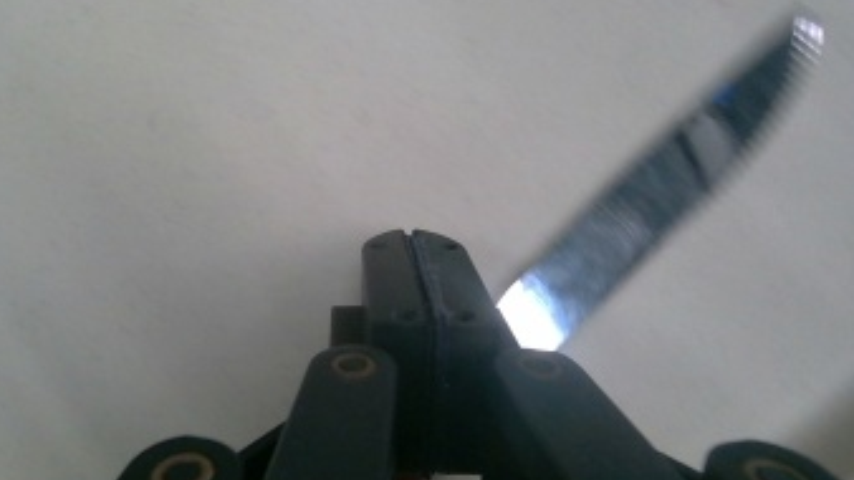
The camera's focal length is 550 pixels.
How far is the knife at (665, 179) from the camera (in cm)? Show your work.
Physical size: about 1.5 cm
Endpoints: (642, 156), (694, 207)
Size in the image = sqrt((694 - 642)^2 + (207 - 156)^2) = 73 px
Distance from the camera = focal length * physical size / size in the image = 550 * 1.5 / 73 = 11.3 cm
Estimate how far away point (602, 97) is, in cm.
11.7
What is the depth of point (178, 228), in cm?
12.0
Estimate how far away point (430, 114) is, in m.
0.119
